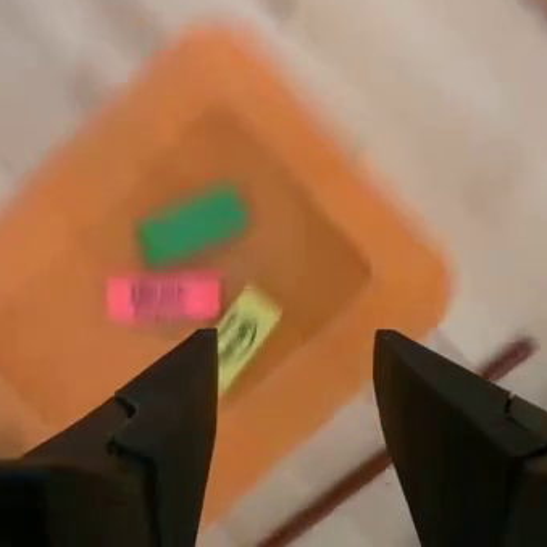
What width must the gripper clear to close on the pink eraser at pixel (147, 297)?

1.9 cm

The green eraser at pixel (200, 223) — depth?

22.7 cm

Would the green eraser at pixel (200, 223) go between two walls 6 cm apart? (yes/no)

yes

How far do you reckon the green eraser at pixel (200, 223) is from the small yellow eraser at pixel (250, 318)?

4.6 cm

